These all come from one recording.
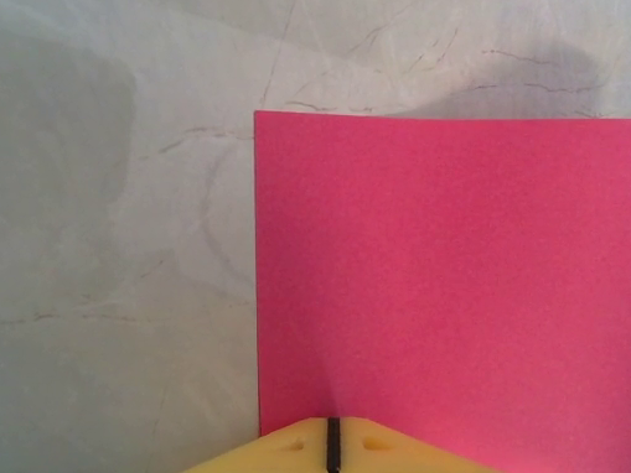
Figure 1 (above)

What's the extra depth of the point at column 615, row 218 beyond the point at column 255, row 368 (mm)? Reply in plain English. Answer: Relative to the camera, the point at column 615, row 218 is deeper than the point at column 255, row 368 by 29 mm.
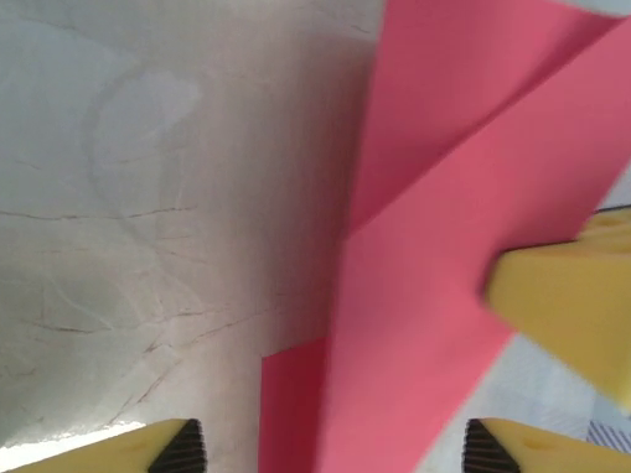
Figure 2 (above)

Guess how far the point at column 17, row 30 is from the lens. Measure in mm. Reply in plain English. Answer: The camera is separated from the point at column 17, row 30 by 85 mm.
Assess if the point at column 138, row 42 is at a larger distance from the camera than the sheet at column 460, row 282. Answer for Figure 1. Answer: no
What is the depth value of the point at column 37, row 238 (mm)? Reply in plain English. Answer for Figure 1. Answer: As far as I can tell, the point at column 37, row 238 is 63 mm from the camera.
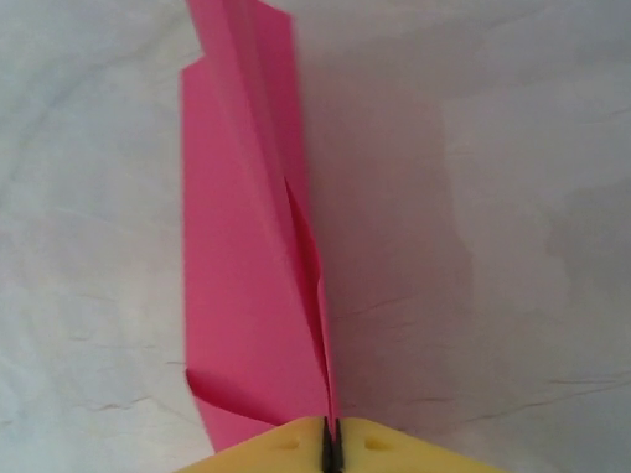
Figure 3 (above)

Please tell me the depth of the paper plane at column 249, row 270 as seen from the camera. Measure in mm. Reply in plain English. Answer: In this image, the depth of the paper plane at column 249, row 270 is roughly 146 mm.
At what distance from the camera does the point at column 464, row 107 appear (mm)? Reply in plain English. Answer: The point at column 464, row 107 has a depth from the camera of 114 mm.
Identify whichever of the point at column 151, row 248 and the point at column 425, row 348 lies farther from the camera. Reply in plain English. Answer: Given the point at column 151, row 248 and the point at column 425, row 348, the farther one from the lens is the point at column 151, row 248.
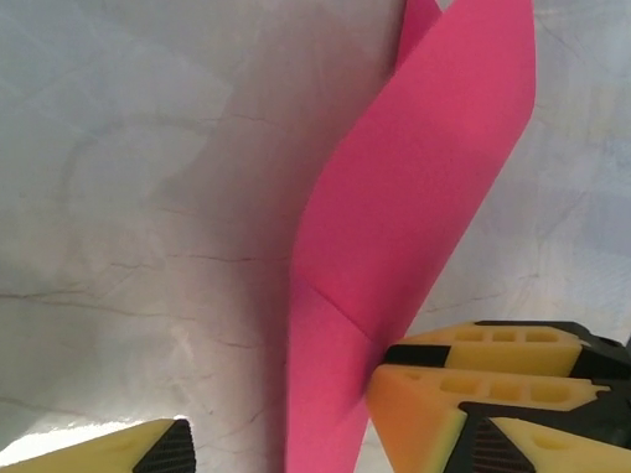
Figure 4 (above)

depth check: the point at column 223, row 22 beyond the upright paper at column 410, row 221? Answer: no
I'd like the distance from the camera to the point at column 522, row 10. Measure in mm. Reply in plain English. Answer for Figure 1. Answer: In camera coordinates, the point at column 522, row 10 has a depth of 99 mm.
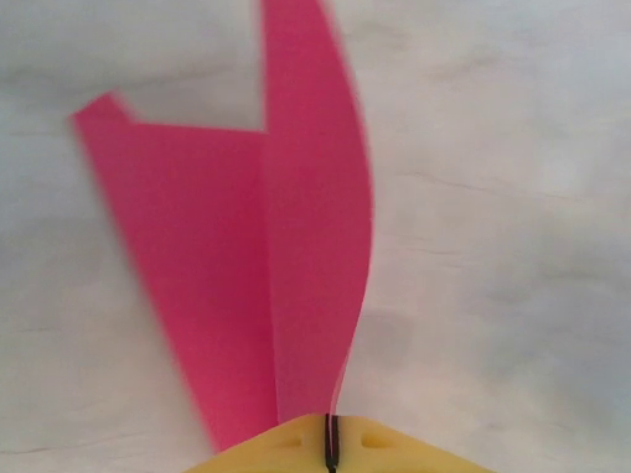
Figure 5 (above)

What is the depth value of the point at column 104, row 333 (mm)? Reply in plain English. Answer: The z-distance from the camera to the point at column 104, row 333 is 148 mm.
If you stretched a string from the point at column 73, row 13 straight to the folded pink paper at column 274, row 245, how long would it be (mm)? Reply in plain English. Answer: The real-world distance between the point at column 73, row 13 and the folded pink paper at column 274, row 245 is approximately 94 mm.
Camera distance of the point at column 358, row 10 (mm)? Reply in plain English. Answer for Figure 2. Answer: In camera coordinates, the point at column 358, row 10 has a depth of 149 mm.
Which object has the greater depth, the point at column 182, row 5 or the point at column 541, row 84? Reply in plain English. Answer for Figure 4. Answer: Of the point at column 182, row 5 and the point at column 541, row 84, the camera is farther from the point at column 541, row 84.
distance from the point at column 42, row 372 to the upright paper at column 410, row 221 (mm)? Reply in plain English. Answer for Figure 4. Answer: The direct distance between the point at column 42, row 372 and the upright paper at column 410, row 221 works out to 104 mm.
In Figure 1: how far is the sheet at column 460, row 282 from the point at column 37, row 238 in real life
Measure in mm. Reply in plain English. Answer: The segment joining the point at column 37, row 238 and the sheet at column 460, row 282 has a length of 73 mm.
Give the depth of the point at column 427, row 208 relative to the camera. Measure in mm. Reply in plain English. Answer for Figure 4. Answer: The photo places the point at column 427, row 208 at a depth of 153 mm.
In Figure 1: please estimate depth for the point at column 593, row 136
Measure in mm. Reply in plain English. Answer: The depth of the point at column 593, row 136 is 107 mm.
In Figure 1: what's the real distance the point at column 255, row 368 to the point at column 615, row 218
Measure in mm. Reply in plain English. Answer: The distance of the point at column 255, row 368 from the point at column 615, row 218 is about 89 mm.
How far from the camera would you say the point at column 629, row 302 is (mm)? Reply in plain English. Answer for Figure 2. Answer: The estimated depth of the point at column 629, row 302 from the camera is 98 mm.
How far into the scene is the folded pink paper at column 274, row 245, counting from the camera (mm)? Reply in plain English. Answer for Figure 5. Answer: The folded pink paper at column 274, row 245 appears at a camera distance of 175 mm.
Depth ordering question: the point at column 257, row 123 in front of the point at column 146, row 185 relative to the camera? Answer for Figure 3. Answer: yes
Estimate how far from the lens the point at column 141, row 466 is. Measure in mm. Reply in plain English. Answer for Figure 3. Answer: The distance from the camera to the point at column 141, row 466 is 171 mm.
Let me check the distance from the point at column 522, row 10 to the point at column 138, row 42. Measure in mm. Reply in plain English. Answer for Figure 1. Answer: The Euclidean distance from the point at column 522, row 10 to the point at column 138, row 42 measures 76 mm.
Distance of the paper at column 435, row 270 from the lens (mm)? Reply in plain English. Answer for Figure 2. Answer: The depth of the paper at column 435, row 270 is 117 mm.
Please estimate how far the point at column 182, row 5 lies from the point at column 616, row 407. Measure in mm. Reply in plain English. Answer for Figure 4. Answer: The distance from the point at column 182, row 5 to the point at column 616, row 407 is 134 mm.
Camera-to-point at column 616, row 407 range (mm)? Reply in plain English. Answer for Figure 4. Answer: The range from the camera to the point at column 616, row 407 is 113 mm.
